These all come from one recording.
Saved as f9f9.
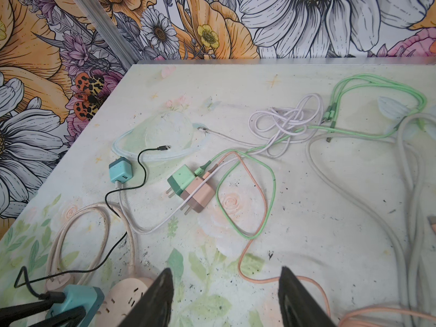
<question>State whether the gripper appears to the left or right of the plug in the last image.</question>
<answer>right</answer>
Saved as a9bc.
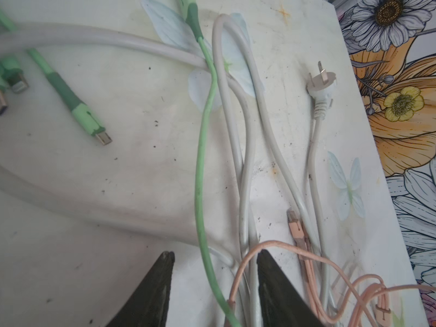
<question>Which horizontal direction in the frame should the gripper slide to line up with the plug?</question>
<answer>right</answer>
